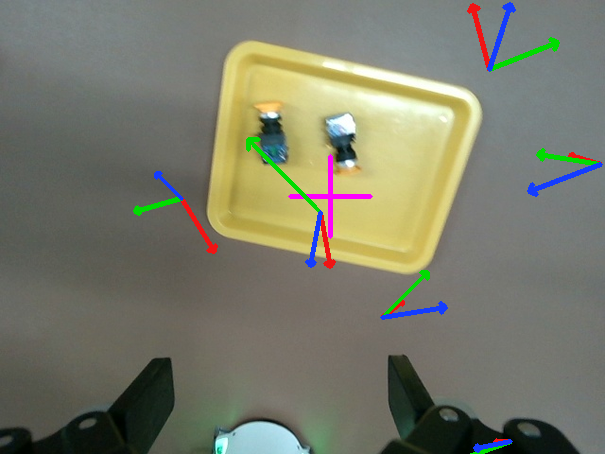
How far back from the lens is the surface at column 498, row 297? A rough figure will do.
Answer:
23 in
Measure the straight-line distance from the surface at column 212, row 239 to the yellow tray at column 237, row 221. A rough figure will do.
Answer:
2 in
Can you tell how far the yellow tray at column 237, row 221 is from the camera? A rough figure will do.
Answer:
22 in
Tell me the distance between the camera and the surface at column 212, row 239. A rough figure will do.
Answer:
22 in
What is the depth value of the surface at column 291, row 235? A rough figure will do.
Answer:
22 in
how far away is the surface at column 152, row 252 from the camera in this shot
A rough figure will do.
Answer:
23 in
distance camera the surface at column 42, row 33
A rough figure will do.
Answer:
19 in
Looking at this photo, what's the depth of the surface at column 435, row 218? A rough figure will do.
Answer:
20 in
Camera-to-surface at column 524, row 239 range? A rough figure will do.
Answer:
21 in
